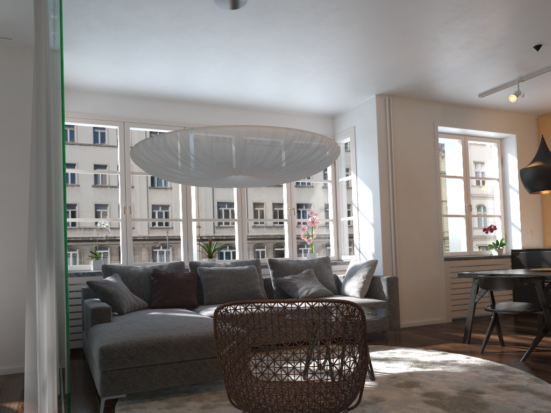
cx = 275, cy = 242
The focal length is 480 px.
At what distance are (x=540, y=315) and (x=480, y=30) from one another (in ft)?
9.63

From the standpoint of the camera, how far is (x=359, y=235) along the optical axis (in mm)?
6015

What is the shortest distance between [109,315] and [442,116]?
4.72 meters

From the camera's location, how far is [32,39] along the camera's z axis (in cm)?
399

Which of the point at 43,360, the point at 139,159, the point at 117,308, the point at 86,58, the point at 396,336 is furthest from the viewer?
the point at 396,336

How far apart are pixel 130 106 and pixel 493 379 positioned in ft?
14.9

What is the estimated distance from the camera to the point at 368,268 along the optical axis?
5.09 meters

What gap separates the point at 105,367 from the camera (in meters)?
2.81

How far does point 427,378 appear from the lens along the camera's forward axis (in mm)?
3321

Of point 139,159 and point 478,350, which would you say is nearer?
point 139,159

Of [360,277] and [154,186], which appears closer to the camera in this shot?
[360,277]

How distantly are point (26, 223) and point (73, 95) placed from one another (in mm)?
1805

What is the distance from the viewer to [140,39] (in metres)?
4.05

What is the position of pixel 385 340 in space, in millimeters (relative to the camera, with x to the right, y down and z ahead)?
(1128, 1009, 4876)

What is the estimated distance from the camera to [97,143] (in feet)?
191

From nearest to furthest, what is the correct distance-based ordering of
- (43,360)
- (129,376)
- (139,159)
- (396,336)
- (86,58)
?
(43,360) → (129,376) → (139,159) → (86,58) → (396,336)

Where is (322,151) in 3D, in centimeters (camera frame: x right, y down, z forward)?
(30, -58, 303)

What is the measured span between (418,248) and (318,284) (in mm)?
1476

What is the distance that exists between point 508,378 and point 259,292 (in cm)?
250

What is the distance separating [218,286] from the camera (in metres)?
4.84

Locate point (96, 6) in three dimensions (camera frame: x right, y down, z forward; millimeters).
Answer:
(-1318, -1740, 3505)

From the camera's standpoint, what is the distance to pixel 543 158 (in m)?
4.35

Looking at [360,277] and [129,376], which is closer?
[129,376]
